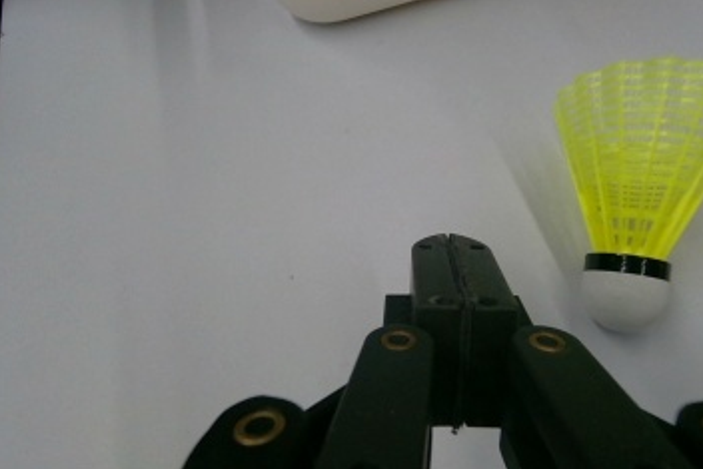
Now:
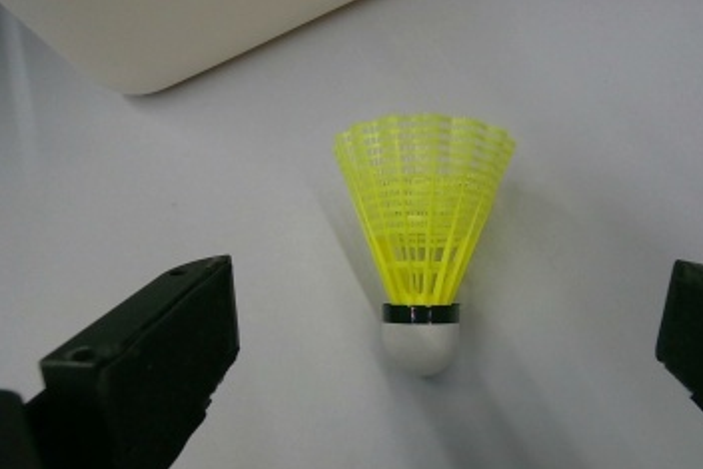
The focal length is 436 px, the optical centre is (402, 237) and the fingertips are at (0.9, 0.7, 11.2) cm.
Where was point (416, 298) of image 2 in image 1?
[636, 250]
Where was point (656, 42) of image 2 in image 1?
out of view
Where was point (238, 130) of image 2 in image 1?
[415, 71]
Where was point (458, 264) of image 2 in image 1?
[685, 222]
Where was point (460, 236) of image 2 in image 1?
[696, 194]
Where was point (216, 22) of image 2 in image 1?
out of view
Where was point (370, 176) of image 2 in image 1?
[618, 119]
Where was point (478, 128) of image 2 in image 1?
out of view
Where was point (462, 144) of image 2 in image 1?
out of view
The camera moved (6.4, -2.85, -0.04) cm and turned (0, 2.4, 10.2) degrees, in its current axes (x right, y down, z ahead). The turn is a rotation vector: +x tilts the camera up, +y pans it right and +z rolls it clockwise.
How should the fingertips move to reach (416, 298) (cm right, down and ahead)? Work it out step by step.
In image 1: (636, 250)
Lens distortion: small
With the camera's turn undone = (636, 250) rotated by (0, -2.4, -10.2) degrees = (612, 211)
Parallax in x = 612 - 416 = 196 px
Pixels from centre = 612 - 402 = 210 px
Depth = (focal length · move right - pixels from centre · move ahead) / parallax = (436 · 6.4 - 210 · (-0.04)) / 196 = (2790.4 - (-8.4)) / 196 = 2798.8 / 196 = 14.3 cm
Right of the camera = (x - centre x) · depth / focal length = (416 - 402) · 14.3 / 436 = 0.5 cm
Down from the camera = (y - centre y) · depth / focal length = (298 - 237) · 14.3 / 436 = 2.0 cm
Offset = (right, down, depth) - fingertips = (0.5, 2.0, 14.3) - (0.9, 0.7, 11.2) = (-0.4, 1.3, 3.1) cm
Between the fingers? no
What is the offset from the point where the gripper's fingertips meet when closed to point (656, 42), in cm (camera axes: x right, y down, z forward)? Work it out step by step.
In image 1: out of view, so can't triangulate
Depth by eye ≈ 20.4 cm
Right of the camera = (x - centre x) · depth / focal length = (656 - 402) · 20.4 / 436 = 11.9 cm
Down from the camera = (y - centre y) · depth / focal length = (42 - 237) · 20.4 / 436 = -9.1 cm
Offset = (right, down, depth) - fingertips = (11.9, -9.1, 20.4) - (0.9, 0.7, 11.2) = (11.0, -9.8, 9.2) cm
Between the fingers? no
